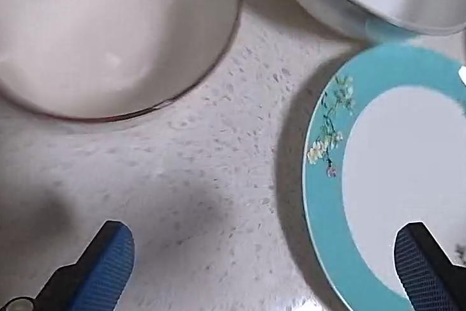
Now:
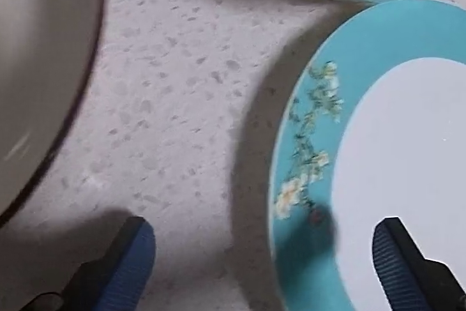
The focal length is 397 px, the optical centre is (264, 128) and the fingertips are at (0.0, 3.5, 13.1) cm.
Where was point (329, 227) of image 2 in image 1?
[341, 179]
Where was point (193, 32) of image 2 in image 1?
[262, 48]
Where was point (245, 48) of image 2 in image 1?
[294, 62]
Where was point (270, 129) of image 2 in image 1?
[307, 114]
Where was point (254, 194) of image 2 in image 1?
[292, 155]
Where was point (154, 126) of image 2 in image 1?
[233, 100]
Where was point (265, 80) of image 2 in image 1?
[305, 84]
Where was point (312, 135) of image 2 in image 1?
[334, 118]
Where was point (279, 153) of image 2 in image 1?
[312, 126]
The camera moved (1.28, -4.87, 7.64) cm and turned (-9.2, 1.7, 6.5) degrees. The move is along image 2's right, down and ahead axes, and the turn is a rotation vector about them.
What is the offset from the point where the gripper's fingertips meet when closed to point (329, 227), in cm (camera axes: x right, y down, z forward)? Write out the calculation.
Match in image 1: (341, 179)
Lens distortion: small
With the camera's turn undone = (341, 179) rotated by (9.2, -1.7, -6.5) degrees = (330, 107)
Shift in y = 107 − 227 = -120 px
Pixels from centre = 107 − 128 = -21 px
Depth = (focal length × move down − pixels from centre × move ahead) / shift = (397 × (-4.87) − (-21) × 7.64) / (-120) = (-1933.39 − (-160.44)) / (-120) = -1772.95 / (-120) = 14.8 cm
Right of the camera = (x − centre x) × depth / focal length = (329 − 264) × 14.8 / 397 = 2.4 cm
Down from the camera = (y − centre y) × depth / focal length = (227 − 128) × 14.8 / 397 = 3.7 cm
From the fingertips = (right, down, depth) − fingertips = (2.4, 3.7, 14.8) − (0.0, 3.5, 13.1) = (2.4, 0.2, 1.7) cm
Would the fingertips close on that exact spot? no
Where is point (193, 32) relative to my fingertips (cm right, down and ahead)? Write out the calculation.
Match in image 1: (262, 48)
Lens distortion: small
With the camera's turn undone = (262, 48) rotated by (9.2, -1.7, -6.5) degrees = (237, -20)
Shift in y = -20 − 32 = -52 px
Pixels from centre = -20 − 128 = -148 px
Depth = (focal length × move down − pixels from centre × move ahead) / shift = (397 × (-4.87) − (-148) × 7.64) / (-52) = (-1933.39 − (-1130.72)) / (-52) = -802.67 / (-52) = 15.4 cm
Right of the camera ≈ -2.9 cm
Down from the camera ≈ -3.8 cm
From the fingertips = (right, down, depth) − fingertips = (-2.9, -3.8, 15.4) − (0.0, 3.5, 13.1) = (-2.9, -7.3, 2.3) cm
Would the fingertips close on that exact spot? no
